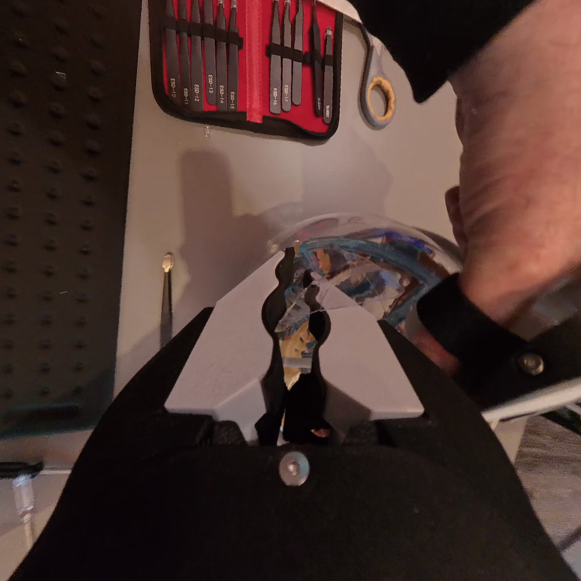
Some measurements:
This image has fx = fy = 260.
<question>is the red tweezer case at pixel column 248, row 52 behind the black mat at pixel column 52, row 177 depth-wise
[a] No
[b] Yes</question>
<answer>[b] Yes</answer>
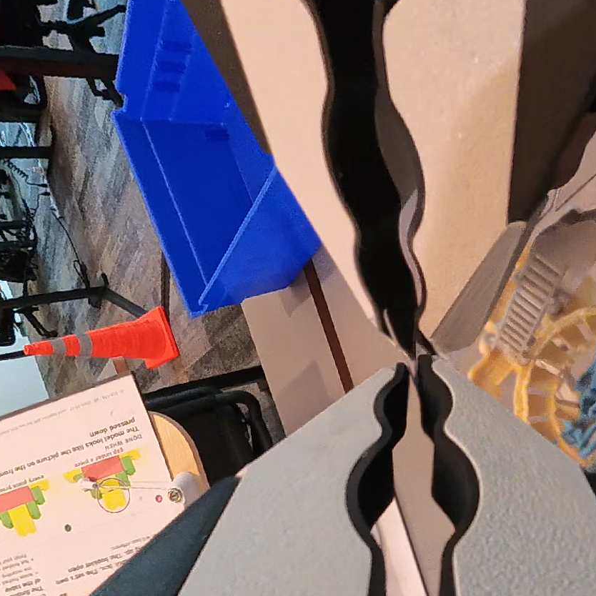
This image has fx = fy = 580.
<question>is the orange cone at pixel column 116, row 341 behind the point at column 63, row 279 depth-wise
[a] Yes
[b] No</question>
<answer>[b] No</answer>
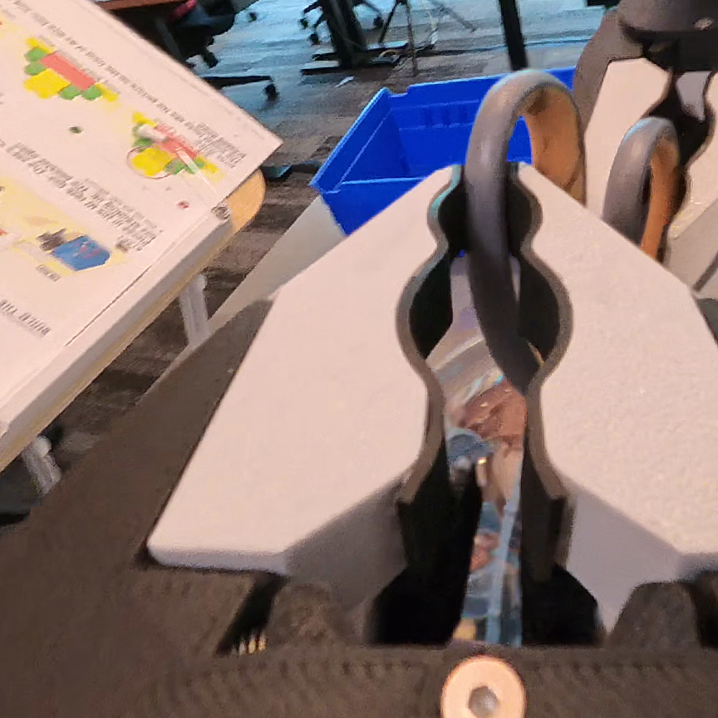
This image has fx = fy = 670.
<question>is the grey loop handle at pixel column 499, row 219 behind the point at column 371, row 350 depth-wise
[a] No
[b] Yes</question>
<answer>[b] Yes</answer>
